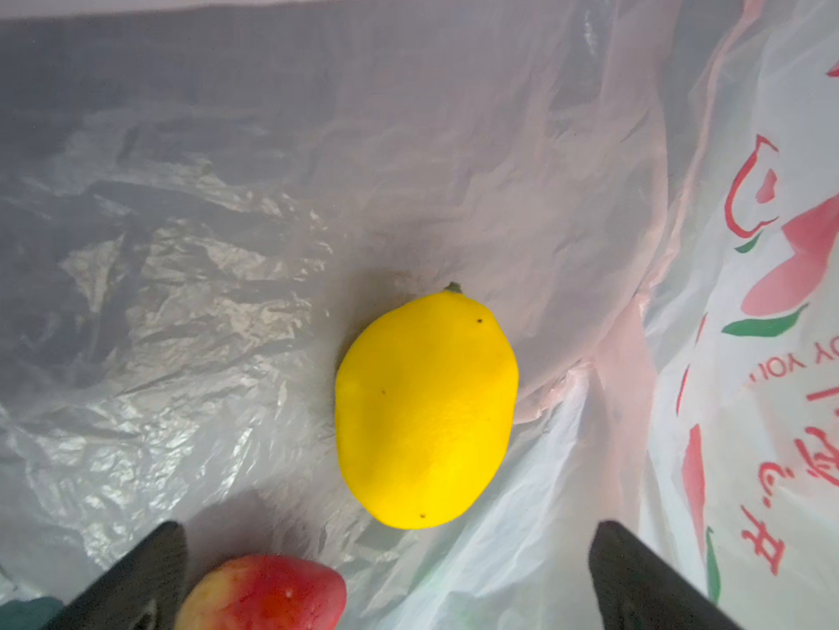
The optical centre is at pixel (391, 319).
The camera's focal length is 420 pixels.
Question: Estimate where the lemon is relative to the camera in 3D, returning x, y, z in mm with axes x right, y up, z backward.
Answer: (12, -27, -133)

